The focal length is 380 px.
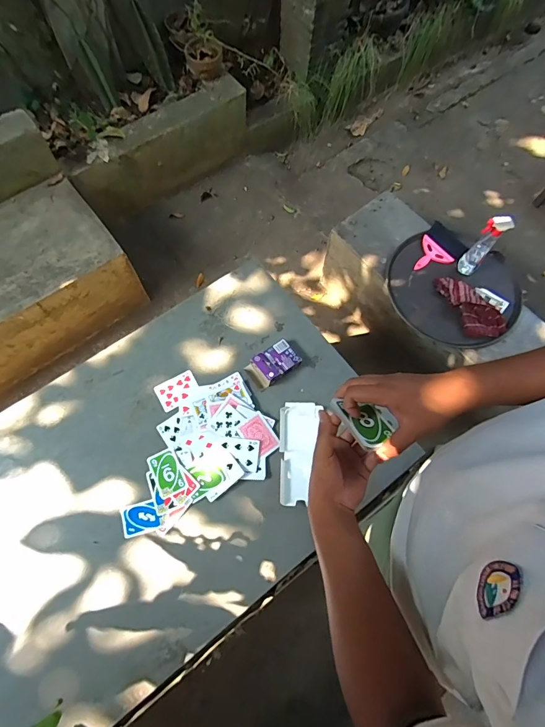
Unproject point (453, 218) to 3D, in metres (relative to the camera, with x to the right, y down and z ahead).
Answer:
(0.910, -0.729, 1.940)

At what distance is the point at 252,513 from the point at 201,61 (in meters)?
1.74

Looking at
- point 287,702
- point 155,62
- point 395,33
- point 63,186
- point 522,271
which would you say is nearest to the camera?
point 287,702

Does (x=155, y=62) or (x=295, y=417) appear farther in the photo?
(x=155, y=62)

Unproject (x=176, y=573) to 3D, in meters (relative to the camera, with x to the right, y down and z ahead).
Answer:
(-0.177, 0.390, 0.713)

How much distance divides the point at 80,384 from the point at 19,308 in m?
0.59

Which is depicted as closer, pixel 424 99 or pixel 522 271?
pixel 522 271

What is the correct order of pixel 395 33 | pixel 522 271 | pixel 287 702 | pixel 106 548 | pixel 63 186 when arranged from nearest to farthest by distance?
pixel 106 548 < pixel 287 702 < pixel 63 186 < pixel 522 271 < pixel 395 33

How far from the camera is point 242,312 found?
0.91 m

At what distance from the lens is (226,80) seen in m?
1.60

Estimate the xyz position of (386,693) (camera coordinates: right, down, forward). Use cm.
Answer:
(10.4, 30.1, 35.1)

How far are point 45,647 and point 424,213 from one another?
2155 millimetres

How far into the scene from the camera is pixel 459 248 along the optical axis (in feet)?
4.54

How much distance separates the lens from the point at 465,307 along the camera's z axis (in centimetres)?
126.2

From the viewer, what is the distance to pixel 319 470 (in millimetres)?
489

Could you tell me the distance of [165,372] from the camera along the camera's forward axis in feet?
2.79

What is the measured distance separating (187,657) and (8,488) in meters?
0.47

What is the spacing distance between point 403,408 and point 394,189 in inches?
74.17

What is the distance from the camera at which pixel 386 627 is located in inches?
15.52

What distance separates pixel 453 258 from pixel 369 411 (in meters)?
1.08

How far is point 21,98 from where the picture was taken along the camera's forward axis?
1435mm

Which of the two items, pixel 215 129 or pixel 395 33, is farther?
pixel 395 33

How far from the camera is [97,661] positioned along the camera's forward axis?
66.4 cm
